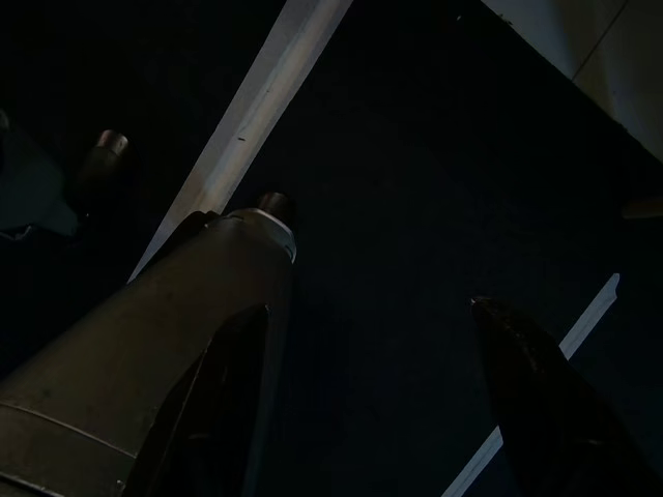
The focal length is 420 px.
Give me the depth of pixel (x=548, y=57).
629 mm
Give me the depth of the black floor mat at pixel (x=414, y=155).
638 mm
Give me the depth of pixel (x=224, y=61).
570 mm
Give me the depth of pixel (x=398, y=416).
747 mm
Give me the depth of pixel (x=596, y=84).
648 mm
